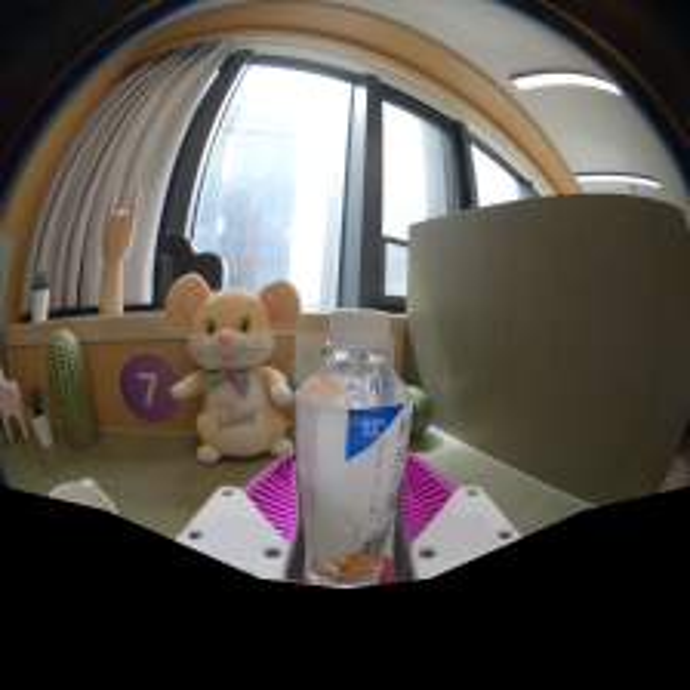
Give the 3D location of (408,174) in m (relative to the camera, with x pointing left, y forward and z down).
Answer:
(-0.332, 1.204, -0.908)

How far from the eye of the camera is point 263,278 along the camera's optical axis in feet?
3.324

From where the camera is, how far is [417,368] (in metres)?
0.518

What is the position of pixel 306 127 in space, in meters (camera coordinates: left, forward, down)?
(0.188, 0.959, -1.031)

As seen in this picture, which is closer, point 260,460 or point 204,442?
point 204,442

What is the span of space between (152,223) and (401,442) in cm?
84.4

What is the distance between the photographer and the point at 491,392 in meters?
0.363

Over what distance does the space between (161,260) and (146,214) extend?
18.2 cm

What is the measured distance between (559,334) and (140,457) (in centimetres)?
60.2

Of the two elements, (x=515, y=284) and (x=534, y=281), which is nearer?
(x=534, y=281)

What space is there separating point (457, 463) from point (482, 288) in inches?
10.60

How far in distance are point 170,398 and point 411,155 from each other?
1.559m

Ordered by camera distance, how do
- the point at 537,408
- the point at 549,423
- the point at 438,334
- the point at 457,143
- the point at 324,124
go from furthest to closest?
the point at 457,143 > the point at 324,124 > the point at 438,334 > the point at 537,408 > the point at 549,423

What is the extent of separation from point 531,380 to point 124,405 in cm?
62.9

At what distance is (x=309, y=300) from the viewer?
3.720ft

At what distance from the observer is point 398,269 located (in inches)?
46.77

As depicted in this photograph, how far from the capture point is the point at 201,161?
2.326ft

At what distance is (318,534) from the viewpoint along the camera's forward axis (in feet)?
0.417

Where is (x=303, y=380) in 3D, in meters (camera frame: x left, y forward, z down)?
(0.074, 0.461, 0.063)

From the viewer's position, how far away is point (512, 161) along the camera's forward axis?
1568 millimetres

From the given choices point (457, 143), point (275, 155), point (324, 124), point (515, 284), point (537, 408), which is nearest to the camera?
point (537, 408)

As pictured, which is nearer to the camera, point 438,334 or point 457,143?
point 438,334

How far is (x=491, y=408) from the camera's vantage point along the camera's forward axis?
362 millimetres
